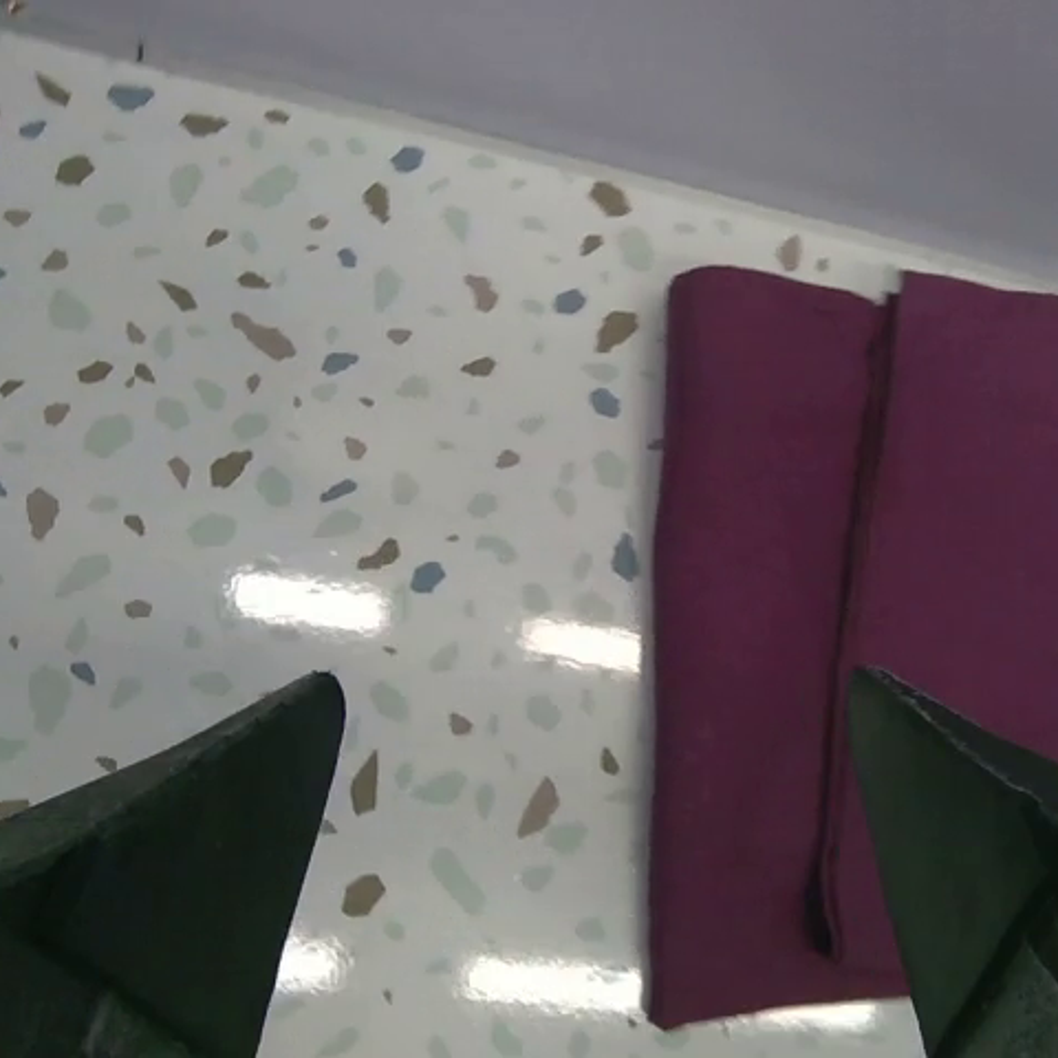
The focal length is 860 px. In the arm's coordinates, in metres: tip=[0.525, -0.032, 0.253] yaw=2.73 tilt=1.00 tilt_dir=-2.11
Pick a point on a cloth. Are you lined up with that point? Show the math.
Cloth: pixel (915, 483)
Going straight down, the gripper lands at: (515, 668)
Error right in the picture ≈ 0.175 m
Error up in the picture ≈ 0.083 m
Picture right, in the arm's axes = (cos(yaw), sin(yaw)) = (cos(2.73), sin(2.73)) = (-0.916, 0.400)
Picture up, in the arm's axes = (-sin(yaw), cos(yaw)) = (-0.400, -0.916)
Move = error right · picture right + error up · picture up = 0.175 · (-0.916, 0.400) + 0.083 · (-0.400, -0.916) = (-0.194, -0.006) m
Target = tip + move = (0.525, -0.032) + (-0.194, -0.006) = (0.331, -0.038) m
Distance to move = √((-0.194)² + (-0.006)²) = 0.194 m
Lined up (within 0.02 m)? 0.194 ≥ 0.02, so no
